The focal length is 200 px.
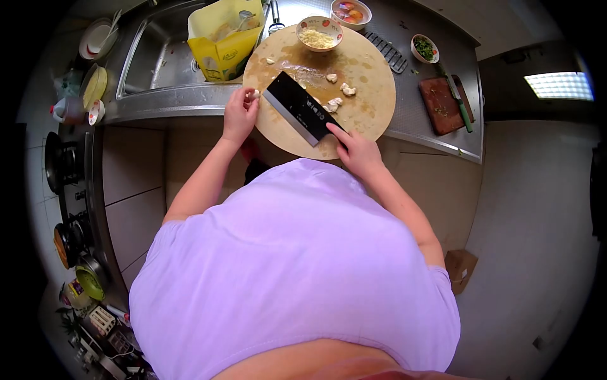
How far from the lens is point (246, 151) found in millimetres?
1175

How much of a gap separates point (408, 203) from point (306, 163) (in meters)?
0.23

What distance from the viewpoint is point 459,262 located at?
1435 mm

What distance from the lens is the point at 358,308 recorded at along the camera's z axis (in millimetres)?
150

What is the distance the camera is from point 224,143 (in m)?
0.36

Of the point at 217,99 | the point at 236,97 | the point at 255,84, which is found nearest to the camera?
the point at 236,97

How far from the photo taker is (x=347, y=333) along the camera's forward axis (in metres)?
0.13

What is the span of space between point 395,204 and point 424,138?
32.5 centimetres

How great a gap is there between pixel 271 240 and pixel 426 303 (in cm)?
19.0

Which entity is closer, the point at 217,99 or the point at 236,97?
the point at 236,97

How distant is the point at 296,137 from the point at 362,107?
0.18 metres

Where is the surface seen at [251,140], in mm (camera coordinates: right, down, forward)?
(-372, -333, 1226)

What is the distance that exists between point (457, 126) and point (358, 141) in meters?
0.46

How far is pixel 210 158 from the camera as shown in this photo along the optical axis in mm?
350

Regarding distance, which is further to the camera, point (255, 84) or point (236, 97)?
point (255, 84)

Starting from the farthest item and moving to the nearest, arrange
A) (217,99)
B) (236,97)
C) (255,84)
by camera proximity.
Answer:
(217,99) → (255,84) → (236,97)

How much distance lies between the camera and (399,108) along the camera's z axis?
511 mm

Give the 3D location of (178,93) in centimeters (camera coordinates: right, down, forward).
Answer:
(-40.3, -30.4, 45.4)

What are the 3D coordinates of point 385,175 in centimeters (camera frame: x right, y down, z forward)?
(16.1, -3.2, 38.4)

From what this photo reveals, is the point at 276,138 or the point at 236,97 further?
the point at 276,138

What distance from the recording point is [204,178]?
0.33m

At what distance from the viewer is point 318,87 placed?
0.43m

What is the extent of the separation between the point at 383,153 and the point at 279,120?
1.02 m
